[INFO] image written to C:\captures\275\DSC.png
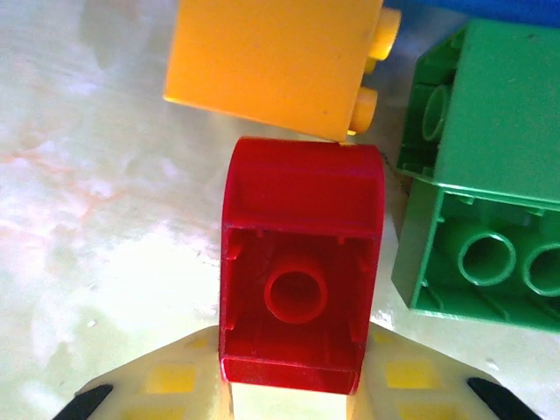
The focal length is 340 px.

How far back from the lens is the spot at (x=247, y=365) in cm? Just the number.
7.2
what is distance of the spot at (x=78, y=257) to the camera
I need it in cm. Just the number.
11.3
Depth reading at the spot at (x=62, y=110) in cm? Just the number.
10.3
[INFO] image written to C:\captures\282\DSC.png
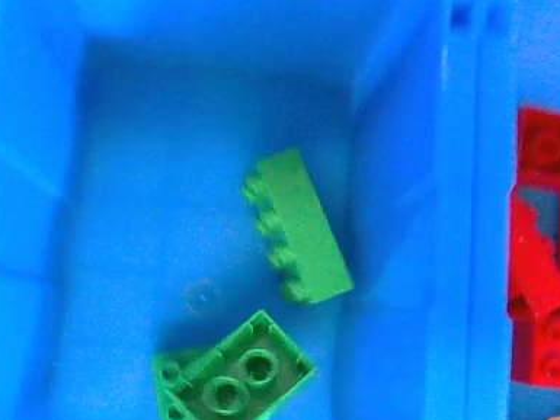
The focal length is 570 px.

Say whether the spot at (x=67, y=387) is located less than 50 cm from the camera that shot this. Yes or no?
Yes
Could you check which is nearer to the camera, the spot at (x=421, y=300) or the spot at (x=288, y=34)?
spot at (x=421, y=300)
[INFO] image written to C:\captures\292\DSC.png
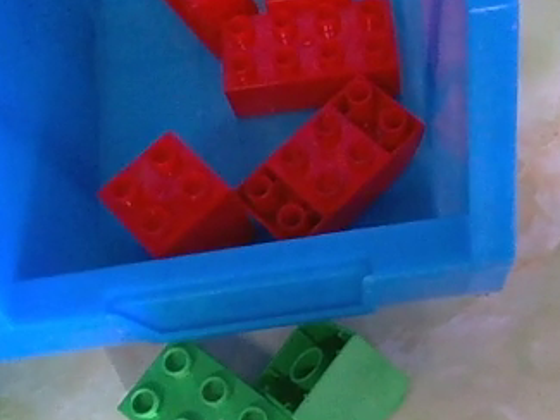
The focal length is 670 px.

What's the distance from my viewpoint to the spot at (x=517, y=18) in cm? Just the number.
14.2
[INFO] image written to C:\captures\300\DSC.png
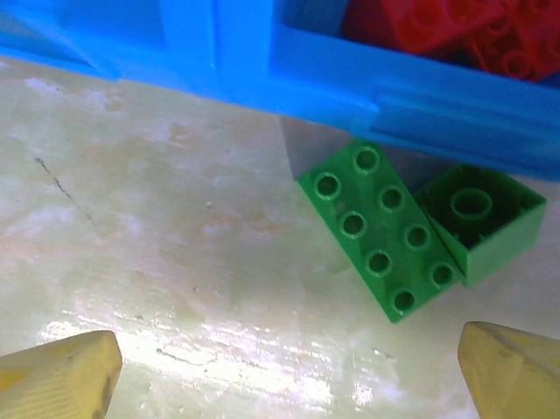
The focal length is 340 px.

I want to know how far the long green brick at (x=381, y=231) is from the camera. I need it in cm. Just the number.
12.0
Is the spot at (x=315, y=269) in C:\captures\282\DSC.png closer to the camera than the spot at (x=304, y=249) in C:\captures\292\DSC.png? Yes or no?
No
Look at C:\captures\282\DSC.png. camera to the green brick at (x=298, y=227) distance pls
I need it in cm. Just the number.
23.5
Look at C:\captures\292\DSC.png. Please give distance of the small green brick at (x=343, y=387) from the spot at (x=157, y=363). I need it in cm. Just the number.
6.3
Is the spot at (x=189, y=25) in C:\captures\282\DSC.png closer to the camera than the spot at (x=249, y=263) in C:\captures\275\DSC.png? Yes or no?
No
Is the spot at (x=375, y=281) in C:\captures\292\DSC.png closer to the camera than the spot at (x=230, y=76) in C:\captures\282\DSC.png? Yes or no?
Yes
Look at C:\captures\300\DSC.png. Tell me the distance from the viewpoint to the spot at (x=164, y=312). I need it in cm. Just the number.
14.1
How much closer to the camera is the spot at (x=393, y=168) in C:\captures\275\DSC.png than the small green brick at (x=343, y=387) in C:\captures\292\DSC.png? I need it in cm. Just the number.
9.6
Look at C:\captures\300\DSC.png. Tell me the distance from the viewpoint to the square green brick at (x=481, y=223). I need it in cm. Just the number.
11.7
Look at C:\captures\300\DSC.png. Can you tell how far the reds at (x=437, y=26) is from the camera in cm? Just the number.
9.8
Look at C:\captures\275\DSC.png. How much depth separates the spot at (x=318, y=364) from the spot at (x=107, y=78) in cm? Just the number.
2.9
